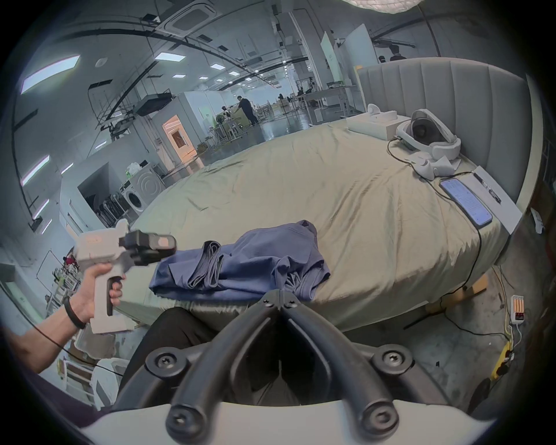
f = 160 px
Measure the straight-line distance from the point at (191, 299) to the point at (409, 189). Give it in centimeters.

55.2 cm

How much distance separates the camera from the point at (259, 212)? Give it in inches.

Its depth is about 17.3 in.

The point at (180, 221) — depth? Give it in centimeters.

The depth is 59.3 cm.

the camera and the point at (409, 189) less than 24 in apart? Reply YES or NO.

YES

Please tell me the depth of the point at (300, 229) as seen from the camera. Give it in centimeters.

Somewhere near 28.4 cm.

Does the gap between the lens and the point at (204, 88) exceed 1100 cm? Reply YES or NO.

NO

